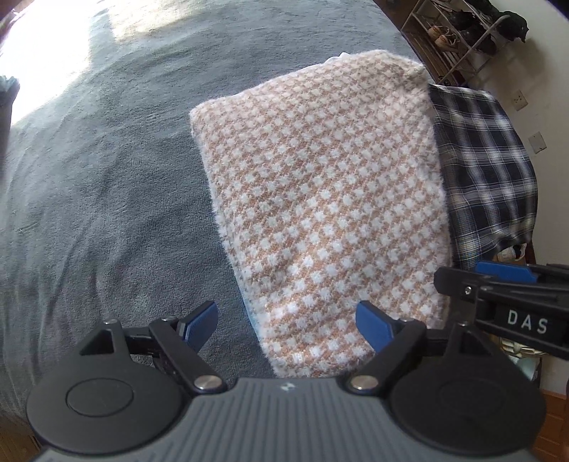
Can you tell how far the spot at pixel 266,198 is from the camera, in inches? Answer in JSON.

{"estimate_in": 8.2}

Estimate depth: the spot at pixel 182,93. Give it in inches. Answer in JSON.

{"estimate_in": 13.4}

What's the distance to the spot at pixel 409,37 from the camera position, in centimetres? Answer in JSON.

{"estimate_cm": 101.8}

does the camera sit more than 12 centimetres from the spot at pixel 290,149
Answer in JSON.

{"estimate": true}

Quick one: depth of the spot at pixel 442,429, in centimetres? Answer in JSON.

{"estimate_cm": 3.9}

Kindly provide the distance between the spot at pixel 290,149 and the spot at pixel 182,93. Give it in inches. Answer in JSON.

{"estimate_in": 10.1}

